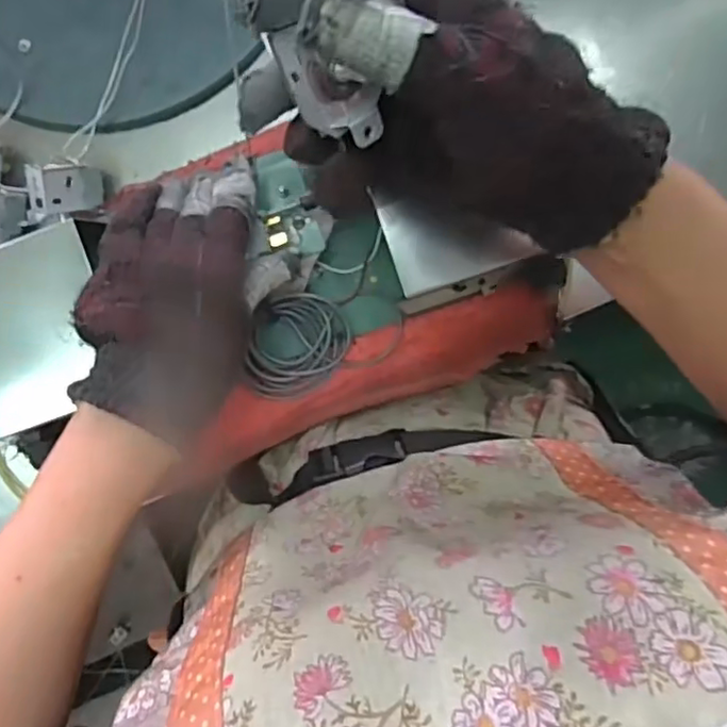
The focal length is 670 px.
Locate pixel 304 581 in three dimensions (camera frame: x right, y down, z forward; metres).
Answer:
(-0.027, 0.089, 0.292)

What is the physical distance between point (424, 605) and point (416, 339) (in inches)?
9.67

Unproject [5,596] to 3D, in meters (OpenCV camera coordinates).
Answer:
(-0.172, 0.110, 0.314)

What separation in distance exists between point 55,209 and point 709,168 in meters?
0.438

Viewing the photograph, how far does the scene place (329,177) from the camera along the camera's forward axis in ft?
0.922

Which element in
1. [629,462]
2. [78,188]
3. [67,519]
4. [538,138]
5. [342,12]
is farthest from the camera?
[78,188]

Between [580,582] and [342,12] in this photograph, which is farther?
[580,582]

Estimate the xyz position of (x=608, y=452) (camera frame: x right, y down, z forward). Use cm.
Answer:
(12.2, 4.2, 36.9)

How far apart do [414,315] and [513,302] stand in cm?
6.6

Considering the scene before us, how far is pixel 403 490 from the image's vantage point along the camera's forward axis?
328 mm

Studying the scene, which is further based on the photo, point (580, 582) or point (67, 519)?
point (67, 519)

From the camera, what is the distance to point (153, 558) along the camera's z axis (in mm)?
476

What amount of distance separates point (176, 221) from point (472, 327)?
0.709ft

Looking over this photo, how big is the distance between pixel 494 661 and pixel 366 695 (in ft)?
0.139

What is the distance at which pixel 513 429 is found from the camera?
16.65 inches

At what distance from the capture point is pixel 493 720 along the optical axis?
0.218 meters

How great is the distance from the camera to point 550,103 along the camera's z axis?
23.2 centimetres

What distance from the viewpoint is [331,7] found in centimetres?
21.5

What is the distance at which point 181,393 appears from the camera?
1.108ft

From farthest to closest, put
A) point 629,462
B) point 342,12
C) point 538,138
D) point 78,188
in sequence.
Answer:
point 78,188 > point 629,462 > point 538,138 > point 342,12

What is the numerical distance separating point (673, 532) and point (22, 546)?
284mm

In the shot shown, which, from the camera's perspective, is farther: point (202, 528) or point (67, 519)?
point (202, 528)

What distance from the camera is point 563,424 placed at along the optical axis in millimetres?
445
